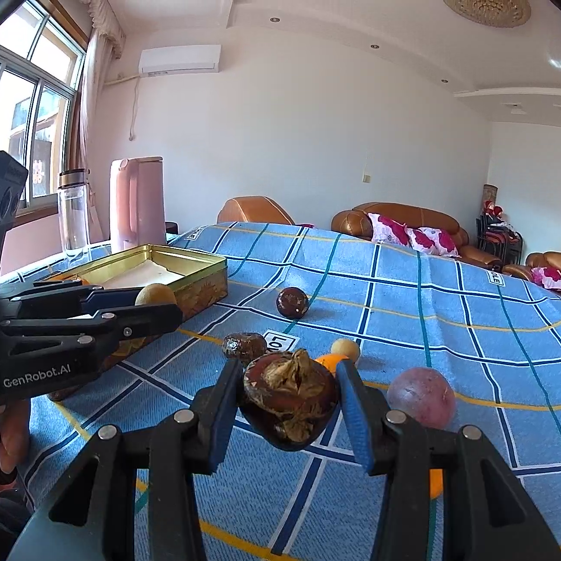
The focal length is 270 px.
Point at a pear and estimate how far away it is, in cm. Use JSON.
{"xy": [155, 296], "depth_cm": 14.9}
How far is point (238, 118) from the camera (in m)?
2.114
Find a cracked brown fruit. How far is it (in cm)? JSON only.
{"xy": [290, 401], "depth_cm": 9.5}
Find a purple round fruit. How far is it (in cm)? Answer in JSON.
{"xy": [421, 398], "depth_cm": 14.3}
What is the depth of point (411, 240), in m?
2.366
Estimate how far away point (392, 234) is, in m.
2.315
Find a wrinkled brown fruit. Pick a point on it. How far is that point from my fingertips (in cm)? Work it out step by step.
Where the fingertips would meet: pixel (289, 370), depth ≈ 12.9 cm
Wrinkled brown fruit: pixel (244, 346), depth ≈ 21.8 cm
Ahead = object depth - fingertip depth = 21.8 - 12.9 = 8.9 cm
Right of the fingertips ≈ -3.7 cm
Down from the fingertips ≈ 0.5 cm
Total distance = sqrt(ahead^2 + right^2 + down^2) = sqrt(8.9^2 + (-3.7)^2 + 0.5^2) = 9.7 cm
